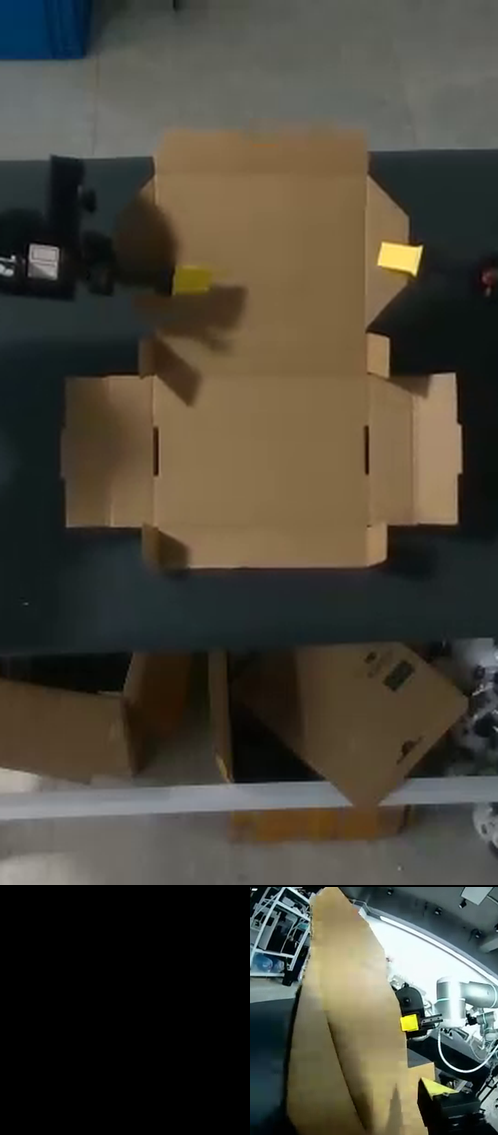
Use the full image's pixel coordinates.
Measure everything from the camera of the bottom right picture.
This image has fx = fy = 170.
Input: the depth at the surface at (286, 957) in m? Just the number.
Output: 3.03
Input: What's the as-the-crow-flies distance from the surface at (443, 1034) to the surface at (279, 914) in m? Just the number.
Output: 3.31
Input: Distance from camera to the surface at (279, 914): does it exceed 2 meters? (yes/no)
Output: Yes
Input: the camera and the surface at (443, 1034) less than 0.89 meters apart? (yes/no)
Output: No
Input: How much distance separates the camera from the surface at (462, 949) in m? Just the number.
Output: 3.91
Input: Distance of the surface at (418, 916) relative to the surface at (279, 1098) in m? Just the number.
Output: 4.95
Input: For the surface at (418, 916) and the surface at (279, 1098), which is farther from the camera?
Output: surface at (418, 916)
